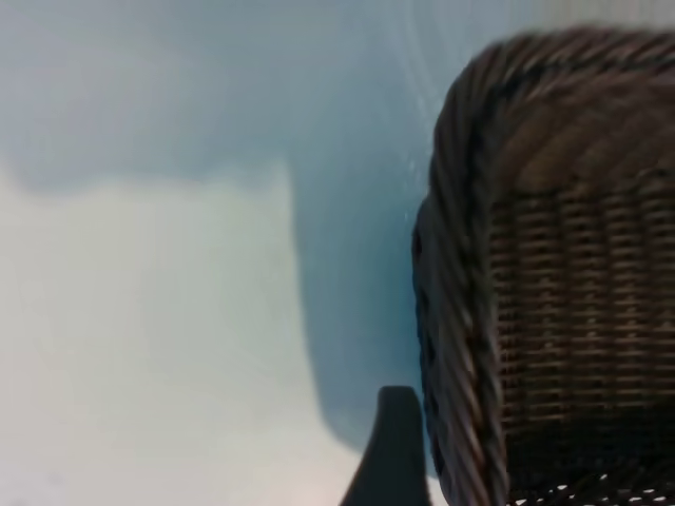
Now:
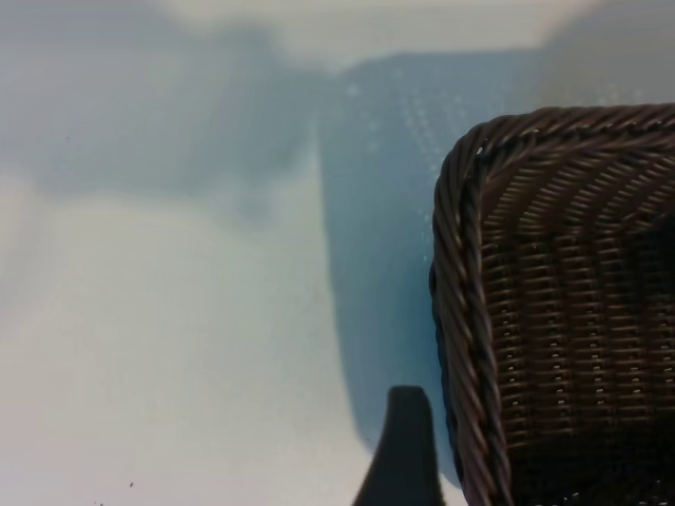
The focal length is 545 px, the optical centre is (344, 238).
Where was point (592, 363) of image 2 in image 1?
[588, 341]
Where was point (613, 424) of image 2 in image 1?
[607, 409]
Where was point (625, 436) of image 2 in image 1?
[619, 423]
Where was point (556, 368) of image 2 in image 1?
[548, 346]
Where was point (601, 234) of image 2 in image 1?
[610, 191]
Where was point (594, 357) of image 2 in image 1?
[591, 335]
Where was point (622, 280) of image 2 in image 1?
[629, 247]
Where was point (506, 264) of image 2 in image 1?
[502, 225]
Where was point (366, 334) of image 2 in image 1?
[331, 304]
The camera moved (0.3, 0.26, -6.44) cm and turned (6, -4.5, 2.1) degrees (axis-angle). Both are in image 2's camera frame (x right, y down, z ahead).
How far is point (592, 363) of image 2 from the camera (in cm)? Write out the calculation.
Match in image 1: (588, 341)
Lens distortion: small
With the camera's turn undone = (588, 341) rotated by (-6, 4.5, -2.1) degrees = (654, 397)
Parallax in x = 654 - 592 = 62 px
Pixels from centre = 654 - 344 = 310 px
Depth = (focal length * move right - pixels from centre * move ahead) / parallax = (545 * 0.3 - 310 * (-6.44)) / 62 = (163.5 - (-1996.4)) / 62 = 2159.9 / 62 = 34.8 cm
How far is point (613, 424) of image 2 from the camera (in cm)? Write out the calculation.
Match in image 1: (607, 409)
Lens distortion: small
With the camera's turn undone = (607, 409) rotated by (-6, 4.5, -2.1) degrees = (682, 472)
Parallax in x = 682 - 613 = 69 px
Pixels from centre = 682 - 344 = 338 px
Depth = (focal length * move right - pixels from centre * move ahead) / parallax = (545 * 0.3 - 338 * (-6.44)) / 69 = (163.5 - (-2176.72)) / 69 = 2340.22 / 69 = 33.9 cm
